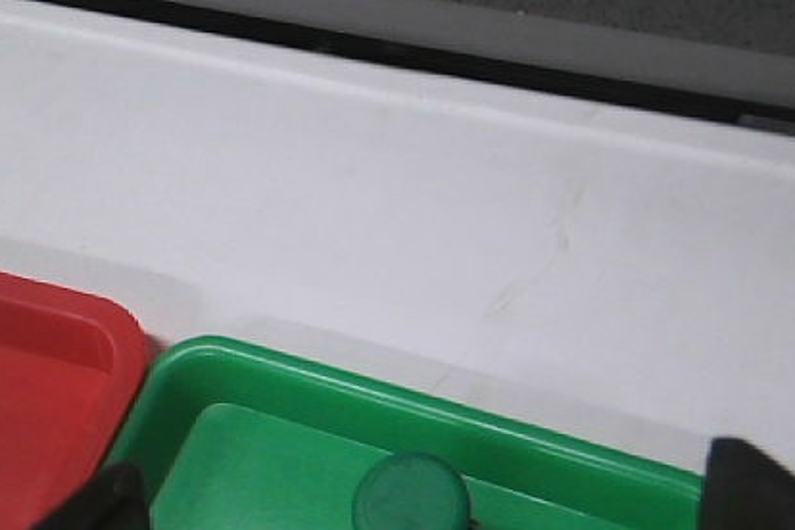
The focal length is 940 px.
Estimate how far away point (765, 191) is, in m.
0.443
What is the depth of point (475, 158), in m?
0.472
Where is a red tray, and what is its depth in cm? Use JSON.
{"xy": [29, 363], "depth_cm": 43.7}
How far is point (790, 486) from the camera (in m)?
0.099
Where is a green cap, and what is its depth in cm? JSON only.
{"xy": [409, 505], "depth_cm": 30.1}
